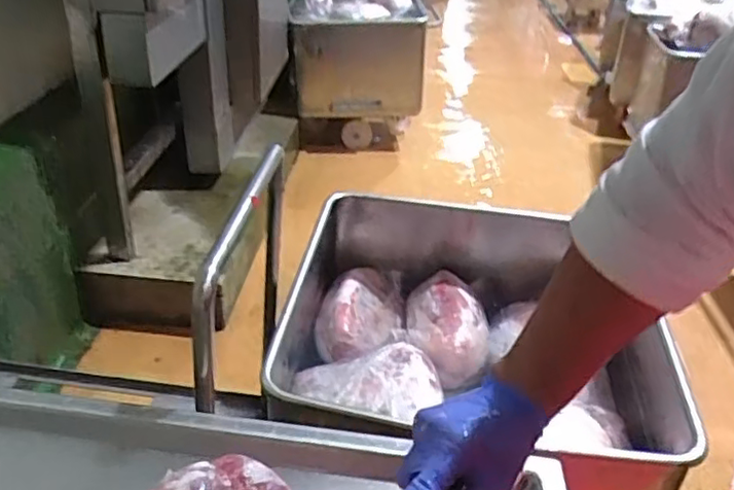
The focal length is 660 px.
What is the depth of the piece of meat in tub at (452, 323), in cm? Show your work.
Endpoints: (418, 285), (480, 371)
Actual span ≈ 23.6 cm
Span in the image = sqrt((480 - 418)^2 + (371 - 285)^2) = 106 px
Distance from the camera = focal length * actual span / span in the image = 660 * 23.6 / 106 = 146.9 cm
